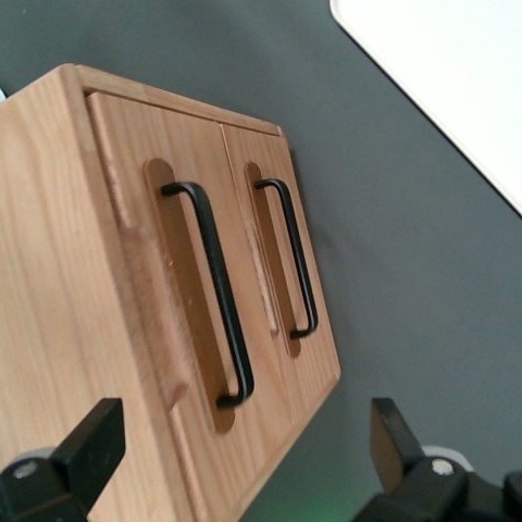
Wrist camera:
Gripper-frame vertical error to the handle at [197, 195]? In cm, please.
You'd move 8.1 cm up.

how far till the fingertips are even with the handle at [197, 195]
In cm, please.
About 14.8 cm along the axis.

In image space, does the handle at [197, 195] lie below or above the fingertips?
In the 2D image, the handle at [197, 195] is above the fingertips.

